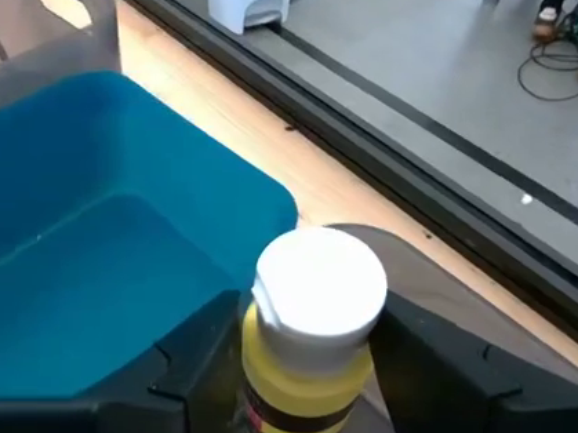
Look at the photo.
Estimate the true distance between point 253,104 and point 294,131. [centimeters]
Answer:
about 3.7 centimeters
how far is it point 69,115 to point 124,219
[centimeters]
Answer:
about 5.7 centimeters
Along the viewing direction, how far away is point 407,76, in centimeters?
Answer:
about 186.8 centimeters
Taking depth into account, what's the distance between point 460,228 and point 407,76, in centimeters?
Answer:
about 178.7 centimeters
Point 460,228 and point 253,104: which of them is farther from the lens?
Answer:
point 253,104
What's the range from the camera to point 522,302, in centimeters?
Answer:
about 21.2 centimeters
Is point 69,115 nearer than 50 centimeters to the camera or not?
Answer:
yes
